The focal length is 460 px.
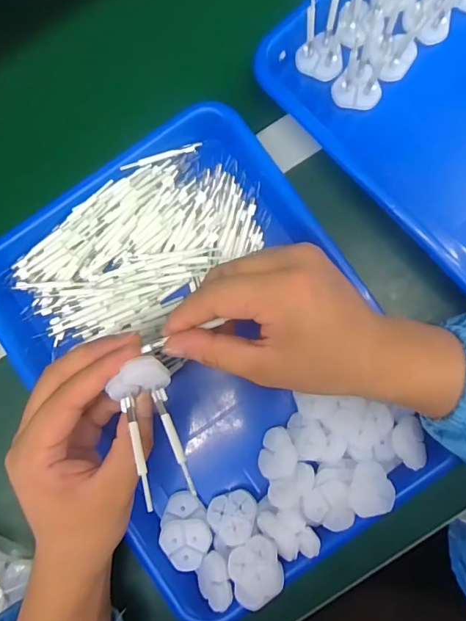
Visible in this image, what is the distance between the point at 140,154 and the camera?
1.172ft

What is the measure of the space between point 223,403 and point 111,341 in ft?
0.58

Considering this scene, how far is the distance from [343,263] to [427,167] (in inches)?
4.71

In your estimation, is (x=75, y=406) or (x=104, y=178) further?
(x=104, y=178)

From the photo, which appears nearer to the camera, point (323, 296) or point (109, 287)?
point (323, 296)

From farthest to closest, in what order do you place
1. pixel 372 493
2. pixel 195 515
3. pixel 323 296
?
pixel 195 515, pixel 372 493, pixel 323 296

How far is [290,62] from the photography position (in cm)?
36.7

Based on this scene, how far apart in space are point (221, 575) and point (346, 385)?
6.85 inches

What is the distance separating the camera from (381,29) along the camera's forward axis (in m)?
0.35

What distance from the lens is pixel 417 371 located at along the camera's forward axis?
0.866ft

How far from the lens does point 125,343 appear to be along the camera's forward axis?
0.880 ft

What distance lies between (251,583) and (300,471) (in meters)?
0.08

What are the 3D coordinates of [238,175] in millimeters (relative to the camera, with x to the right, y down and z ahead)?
(5, -107, 361)

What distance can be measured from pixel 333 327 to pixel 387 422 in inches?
4.64

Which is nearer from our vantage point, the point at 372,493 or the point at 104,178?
the point at 372,493

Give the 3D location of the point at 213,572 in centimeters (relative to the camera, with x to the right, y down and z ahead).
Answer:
(-1.4, 19.0, 32.9)

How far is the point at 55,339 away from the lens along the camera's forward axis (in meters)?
0.36

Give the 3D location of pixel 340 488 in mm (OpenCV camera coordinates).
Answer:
(76, 125, 318)

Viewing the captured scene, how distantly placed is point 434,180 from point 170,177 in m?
0.21

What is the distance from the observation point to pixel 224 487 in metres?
0.37

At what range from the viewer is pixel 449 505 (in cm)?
36.2

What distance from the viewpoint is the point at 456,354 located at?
27.4cm

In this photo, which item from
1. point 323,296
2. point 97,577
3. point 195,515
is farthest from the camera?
point 195,515
